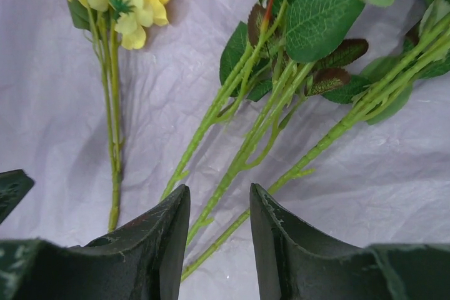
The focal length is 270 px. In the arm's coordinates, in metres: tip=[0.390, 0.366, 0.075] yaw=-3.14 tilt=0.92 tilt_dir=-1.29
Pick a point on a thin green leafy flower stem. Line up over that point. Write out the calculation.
Thin green leafy flower stem: pixel (446, 43)
Where the gripper would land: (233, 184)
Offset right in the picture: about 0.113 m
Offset up in the picture: about 0.076 m
Picture right, in the arm's axes = (cos(yaw), sin(yaw)) = (cos(-3.14), sin(-3.14)) = (-1.000, -0.002)
Picture up, in the arm's axes = (-sin(yaw), cos(yaw)) = (0.002, -1.000)
Move = offset right * picture right + offset up * picture up = 0.113 * (-1.000, -0.002) + 0.076 * (0.002, -1.000) = (-0.113, -0.076) m
Target = tip + move = (0.390, 0.366) + (-0.113, -0.076) = (0.277, 0.290) m
Distance to move = sqrt((-0.113)^2 + (-0.076)^2) = 0.136 m
Already lined up (within 0.02 m)? 0.136 >= 0.02, so no
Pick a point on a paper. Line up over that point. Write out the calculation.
Paper: pixel (399, 187)
Where the gripper would land: (233, 184)
Offset right in the picture: about 0.098 m
Offset up in the picture: about -0.001 m
Picture right, in the arm's axes = (cos(yaw), sin(yaw)) = (cos(-3.14), sin(-3.14)) = (-1.000, -0.002)
Picture up, in the arm's axes = (-sin(yaw), cos(yaw)) = (0.002, -1.000)
Move = offset right * picture right + offset up * picture up = 0.098 * (-1.000, -0.002) + (-0.001) * (0.002, -1.000) = (-0.098, 0.001) m
Target = tip + move = (0.390, 0.366) + (-0.098, 0.001) = (0.292, 0.367) m
Distance to move = sqrt((-0.098)^2 + 0.001^2) = 0.098 m
Already lined up (within 0.02 m)? 0.098 >= 0.02, so no
